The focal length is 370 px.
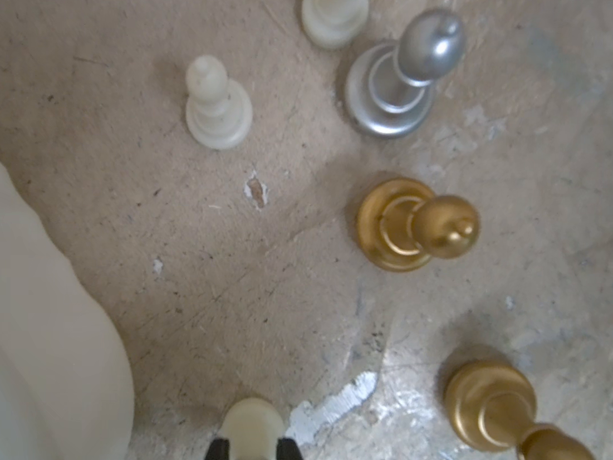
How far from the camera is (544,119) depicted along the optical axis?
126 mm

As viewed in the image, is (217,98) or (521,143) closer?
(217,98)

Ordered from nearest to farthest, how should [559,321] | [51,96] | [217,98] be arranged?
1. [217,98]
2. [51,96]
3. [559,321]

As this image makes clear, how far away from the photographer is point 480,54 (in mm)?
123

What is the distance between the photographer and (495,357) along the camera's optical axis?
0.411 feet

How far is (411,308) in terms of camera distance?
12.2cm

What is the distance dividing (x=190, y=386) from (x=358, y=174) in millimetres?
82

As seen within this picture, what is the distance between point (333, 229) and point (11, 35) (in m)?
0.11

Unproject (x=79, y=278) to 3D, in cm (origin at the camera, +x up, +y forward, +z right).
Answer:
(-1.4, 10.9, -7.2)

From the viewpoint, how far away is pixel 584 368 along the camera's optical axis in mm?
129

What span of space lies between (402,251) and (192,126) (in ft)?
0.22

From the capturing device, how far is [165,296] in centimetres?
11.3

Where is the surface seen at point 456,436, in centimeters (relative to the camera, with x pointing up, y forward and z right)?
(-6.2, 12.5, 4.7)

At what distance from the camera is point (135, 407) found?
0.11m

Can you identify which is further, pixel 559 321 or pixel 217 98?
pixel 559 321

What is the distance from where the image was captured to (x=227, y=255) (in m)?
0.12

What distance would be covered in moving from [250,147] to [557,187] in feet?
0.31
